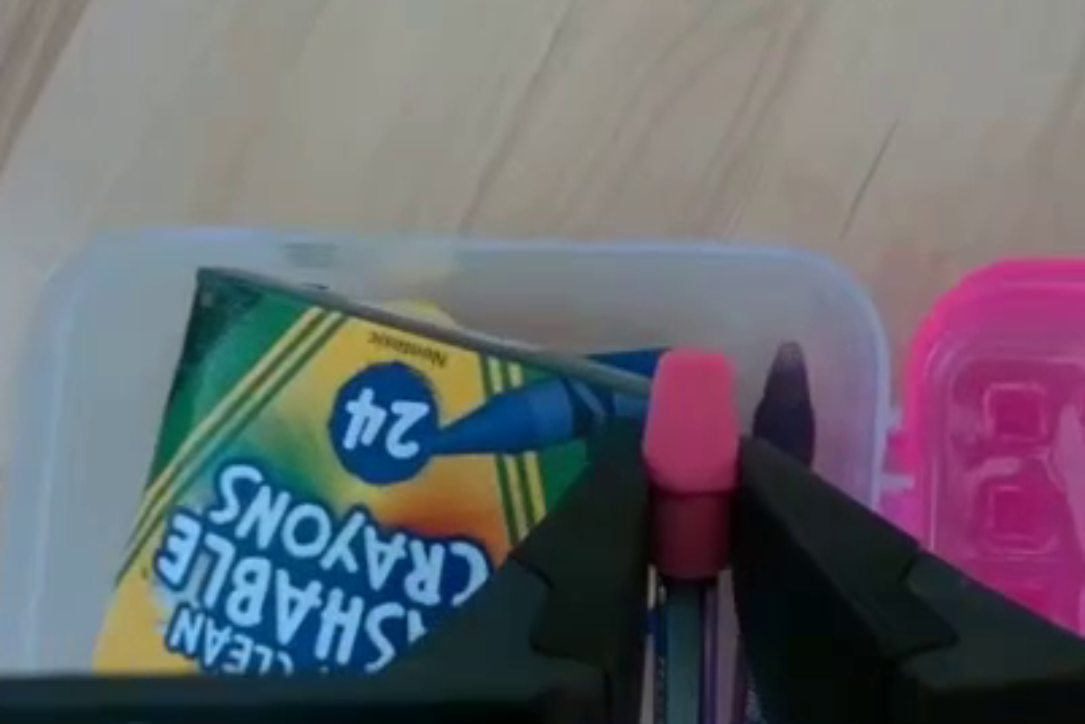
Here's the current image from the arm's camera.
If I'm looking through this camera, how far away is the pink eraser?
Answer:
98 millimeters
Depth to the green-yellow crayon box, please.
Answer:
116 millimeters
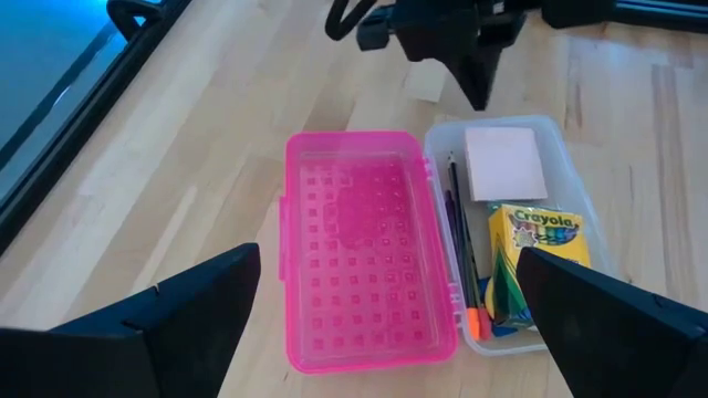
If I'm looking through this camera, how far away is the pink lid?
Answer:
335 millimeters
